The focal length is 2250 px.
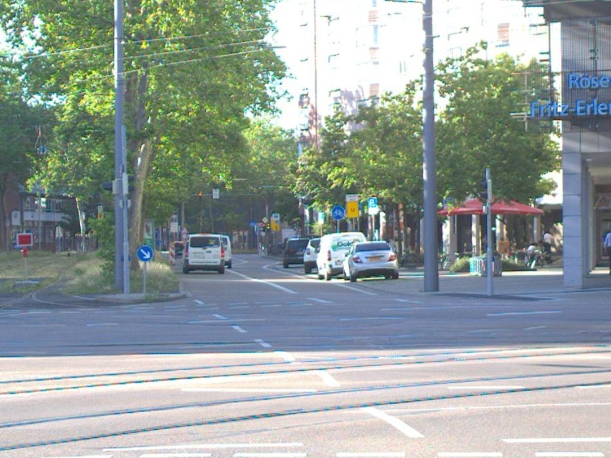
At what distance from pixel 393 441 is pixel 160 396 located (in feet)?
18.3

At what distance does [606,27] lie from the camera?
212 feet

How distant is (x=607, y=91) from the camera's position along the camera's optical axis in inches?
2535

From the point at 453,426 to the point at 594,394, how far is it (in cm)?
408

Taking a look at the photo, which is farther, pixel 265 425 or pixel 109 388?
pixel 109 388

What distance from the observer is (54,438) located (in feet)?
59.4

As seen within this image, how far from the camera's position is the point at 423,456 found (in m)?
16.0

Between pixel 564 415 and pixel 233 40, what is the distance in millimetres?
57804

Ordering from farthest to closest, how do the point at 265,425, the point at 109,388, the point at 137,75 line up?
the point at 137,75
the point at 109,388
the point at 265,425

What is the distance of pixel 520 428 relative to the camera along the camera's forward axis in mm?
18177

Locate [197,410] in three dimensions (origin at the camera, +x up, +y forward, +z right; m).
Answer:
(-1.67, 20.71, -1.00)

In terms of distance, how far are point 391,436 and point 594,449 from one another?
74.9 inches

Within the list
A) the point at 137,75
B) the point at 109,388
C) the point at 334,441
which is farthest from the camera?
the point at 137,75

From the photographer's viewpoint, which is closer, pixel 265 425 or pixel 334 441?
pixel 334 441

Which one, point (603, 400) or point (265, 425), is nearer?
point (265, 425)

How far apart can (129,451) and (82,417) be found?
138 inches

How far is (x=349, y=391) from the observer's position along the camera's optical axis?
23187 mm

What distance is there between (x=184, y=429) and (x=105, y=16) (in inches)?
1963

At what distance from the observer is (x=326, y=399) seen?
70.9 feet

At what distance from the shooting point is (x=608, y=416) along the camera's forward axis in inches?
756

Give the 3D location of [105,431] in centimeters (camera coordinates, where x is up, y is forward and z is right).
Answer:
(-167, 1864, -166)

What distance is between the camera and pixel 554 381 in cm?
2411

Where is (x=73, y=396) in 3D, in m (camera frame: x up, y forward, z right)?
(-1.66, 22.32, -2.31)
